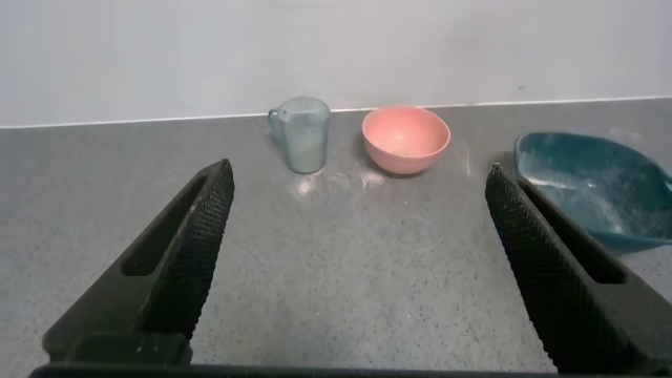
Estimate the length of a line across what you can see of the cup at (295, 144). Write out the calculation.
Physical size ≈ 12.5 cm
Edges: (294, 171), (299, 96)
Size in pixels = √((299 - 294)² + (171 - 96)²) = 75 px
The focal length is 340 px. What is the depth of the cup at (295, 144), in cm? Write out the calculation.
Depth = focal length × physical size / size in pixels = 340 × 12.5 / 75 = 56.7 cm
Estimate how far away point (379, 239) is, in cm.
49.7
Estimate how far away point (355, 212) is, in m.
0.533
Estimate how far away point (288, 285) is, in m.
0.445
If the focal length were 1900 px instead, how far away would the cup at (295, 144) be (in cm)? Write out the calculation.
Depth = focal length × physical size / size in pixels = 1900 × 12.5 / 75 = 316.7 cm
